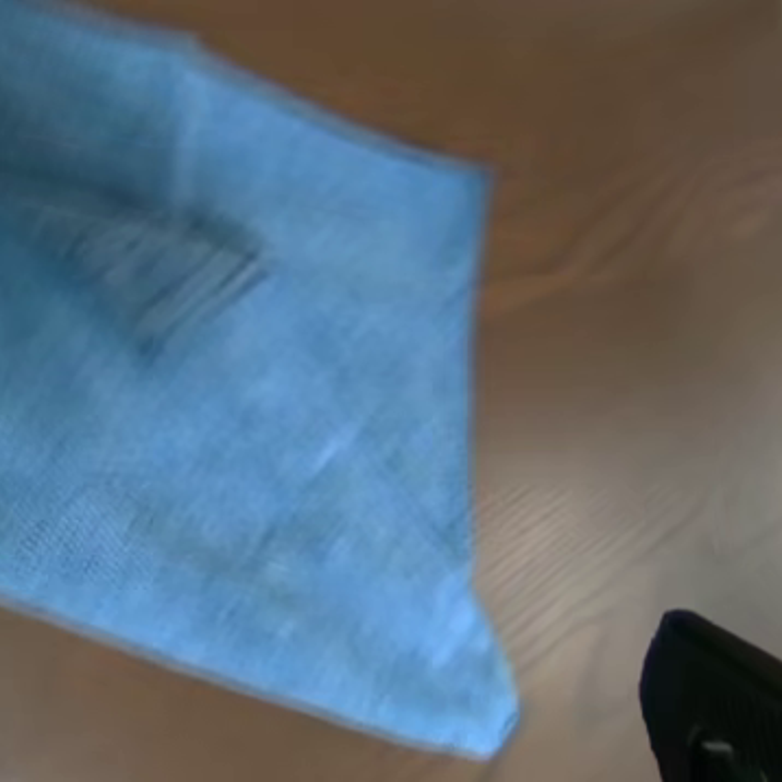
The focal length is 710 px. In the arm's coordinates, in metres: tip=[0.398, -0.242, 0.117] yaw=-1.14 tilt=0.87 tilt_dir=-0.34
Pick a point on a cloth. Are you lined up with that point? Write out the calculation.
Cloth: pixel (33, 293)
Where the gripper would land if it went straight down: (5, 557)
Gap right in the picture ≈ 0.003 m
Gap up in the picture ≈ 0.072 m
Picture right, in the arm's axes = (cos(yaw), sin(yaw)) = (cos(-1.14), sin(-1.14)) = (0.418, -0.909)
Picture up, in the arm's axes = (-sin(yaw), cos(yaw)) = (0.909, 0.418)
Move = gap right × picture right + gap up × picture up = 0.003 × (0.418, -0.909) + 0.072 × (0.909, 0.418) = (0.067, 0.027) m
Target = tip + move = (0.398, -0.242) + (0.067, 0.027) = (0.465, -0.215) m
Length of the move = √(0.067² + 0.027²) = 0.072 m
Lined up (within 0.02 m)? 0.072 ≥ 0.02, so no
